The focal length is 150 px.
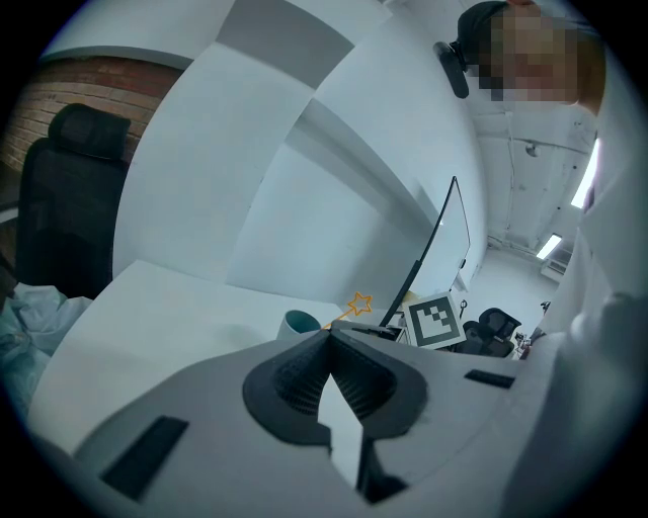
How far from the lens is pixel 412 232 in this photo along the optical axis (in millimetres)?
1153

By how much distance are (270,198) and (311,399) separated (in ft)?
2.157

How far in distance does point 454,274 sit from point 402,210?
0.911 m

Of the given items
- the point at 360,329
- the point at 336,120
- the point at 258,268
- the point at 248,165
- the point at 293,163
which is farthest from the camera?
the point at 258,268

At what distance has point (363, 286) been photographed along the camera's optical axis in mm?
1080

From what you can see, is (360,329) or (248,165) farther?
(248,165)

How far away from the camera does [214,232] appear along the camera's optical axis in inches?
15.36

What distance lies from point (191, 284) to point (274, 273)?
397mm

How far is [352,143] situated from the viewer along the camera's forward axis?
58.6 cm

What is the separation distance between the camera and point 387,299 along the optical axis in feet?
4.316

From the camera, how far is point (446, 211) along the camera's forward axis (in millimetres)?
720

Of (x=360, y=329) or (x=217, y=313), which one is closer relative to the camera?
(x=360, y=329)

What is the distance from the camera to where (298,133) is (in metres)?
0.543

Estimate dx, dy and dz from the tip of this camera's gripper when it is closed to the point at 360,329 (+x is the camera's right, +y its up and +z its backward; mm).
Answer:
(43, -52, -97)

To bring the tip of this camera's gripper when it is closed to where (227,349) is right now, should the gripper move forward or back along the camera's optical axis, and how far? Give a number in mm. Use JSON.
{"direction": "forward", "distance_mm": 138}

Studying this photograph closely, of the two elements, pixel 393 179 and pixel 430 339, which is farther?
pixel 393 179

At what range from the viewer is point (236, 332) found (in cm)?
30.1

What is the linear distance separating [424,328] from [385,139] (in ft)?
2.541

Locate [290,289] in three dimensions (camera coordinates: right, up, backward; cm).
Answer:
(-19.0, -17.5, -79.4)

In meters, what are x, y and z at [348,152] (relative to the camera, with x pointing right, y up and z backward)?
(0.115, 0.526, -0.673)

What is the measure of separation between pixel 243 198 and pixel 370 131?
1.895 ft

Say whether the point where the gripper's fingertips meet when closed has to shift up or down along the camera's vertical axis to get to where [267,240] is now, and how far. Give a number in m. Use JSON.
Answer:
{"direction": "up", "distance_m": 0.128}

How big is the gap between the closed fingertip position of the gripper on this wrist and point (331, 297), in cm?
87.9

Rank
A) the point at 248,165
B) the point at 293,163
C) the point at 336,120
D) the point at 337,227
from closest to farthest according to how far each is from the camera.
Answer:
the point at 248,165, the point at 336,120, the point at 293,163, the point at 337,227

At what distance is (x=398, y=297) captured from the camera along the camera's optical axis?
2.486ft

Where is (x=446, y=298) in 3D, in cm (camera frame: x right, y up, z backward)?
(14.8, -5.2, -15.7)

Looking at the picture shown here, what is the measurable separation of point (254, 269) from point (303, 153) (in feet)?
1.858
